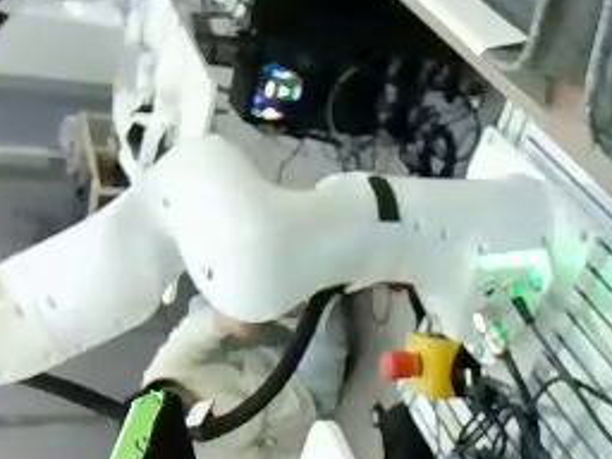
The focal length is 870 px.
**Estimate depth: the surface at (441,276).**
~0.9m

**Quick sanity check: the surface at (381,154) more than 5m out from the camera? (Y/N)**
N

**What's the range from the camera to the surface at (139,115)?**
~2.3m

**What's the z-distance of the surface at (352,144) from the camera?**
~2.7m

